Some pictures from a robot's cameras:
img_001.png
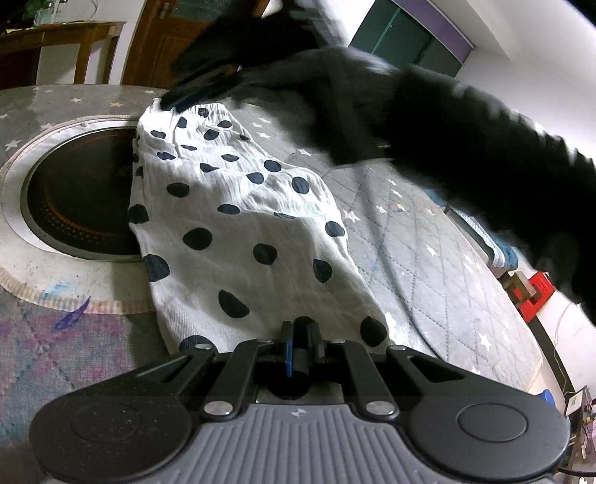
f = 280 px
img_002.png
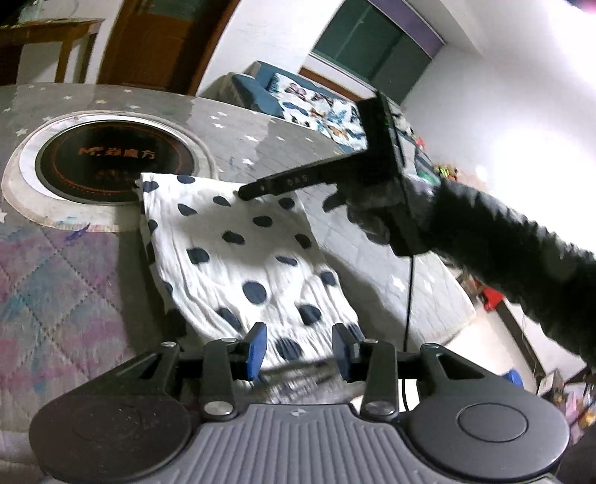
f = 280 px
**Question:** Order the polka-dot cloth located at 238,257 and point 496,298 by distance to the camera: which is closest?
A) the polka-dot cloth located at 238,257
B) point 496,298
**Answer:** A)

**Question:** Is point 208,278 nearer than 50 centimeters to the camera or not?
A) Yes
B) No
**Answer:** A)

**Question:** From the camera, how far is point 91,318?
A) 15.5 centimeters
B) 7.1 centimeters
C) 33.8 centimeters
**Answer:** A)

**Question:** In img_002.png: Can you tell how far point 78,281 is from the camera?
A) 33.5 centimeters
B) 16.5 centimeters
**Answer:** B)

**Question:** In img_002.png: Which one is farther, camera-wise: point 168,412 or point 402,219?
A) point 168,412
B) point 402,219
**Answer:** B)

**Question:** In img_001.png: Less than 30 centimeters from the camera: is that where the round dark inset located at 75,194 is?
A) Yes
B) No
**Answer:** A)

